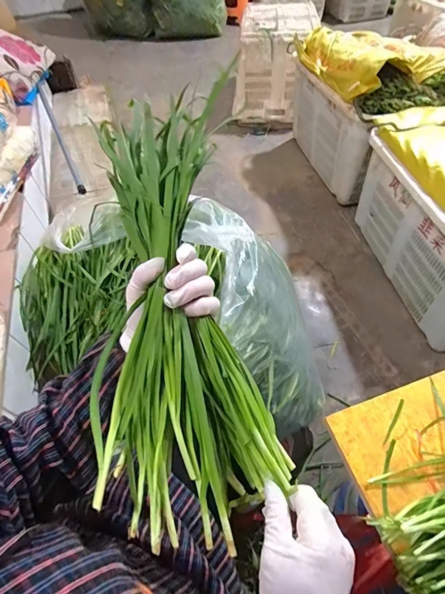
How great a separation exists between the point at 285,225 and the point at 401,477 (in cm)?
103.9

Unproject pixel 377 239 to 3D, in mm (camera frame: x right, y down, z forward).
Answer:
(532, -196, 1156)

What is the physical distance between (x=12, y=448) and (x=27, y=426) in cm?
2.3

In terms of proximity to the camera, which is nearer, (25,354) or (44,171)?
(25,354)

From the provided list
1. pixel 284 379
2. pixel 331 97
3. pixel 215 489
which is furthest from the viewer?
pixel 331 97

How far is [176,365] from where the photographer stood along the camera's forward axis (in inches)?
11.86

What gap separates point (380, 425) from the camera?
49.3 centimetres

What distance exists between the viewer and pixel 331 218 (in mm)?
1362

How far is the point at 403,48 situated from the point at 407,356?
112.9 cm

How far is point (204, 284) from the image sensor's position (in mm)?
328

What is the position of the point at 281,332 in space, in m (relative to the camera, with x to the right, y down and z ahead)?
(0.118, 0.071, 0.672)

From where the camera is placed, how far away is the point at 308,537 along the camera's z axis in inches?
9.99

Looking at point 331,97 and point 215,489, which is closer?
point 215,489

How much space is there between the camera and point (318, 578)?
9.28 inches

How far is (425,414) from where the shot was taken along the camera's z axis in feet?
1.649

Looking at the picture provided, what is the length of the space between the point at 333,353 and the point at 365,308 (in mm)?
202

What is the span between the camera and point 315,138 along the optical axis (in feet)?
4.776

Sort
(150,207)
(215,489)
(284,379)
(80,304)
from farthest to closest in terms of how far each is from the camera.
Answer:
(80,304)
(284,379)
(150,207)
(215,489)

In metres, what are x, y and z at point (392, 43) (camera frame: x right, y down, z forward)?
(0.651, -0.967, 1.286)

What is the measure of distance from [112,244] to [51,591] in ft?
2.162

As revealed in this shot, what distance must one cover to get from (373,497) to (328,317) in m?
0.685

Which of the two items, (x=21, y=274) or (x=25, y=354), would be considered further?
(x=21, y=274)

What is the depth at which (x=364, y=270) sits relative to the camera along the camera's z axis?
1.193m
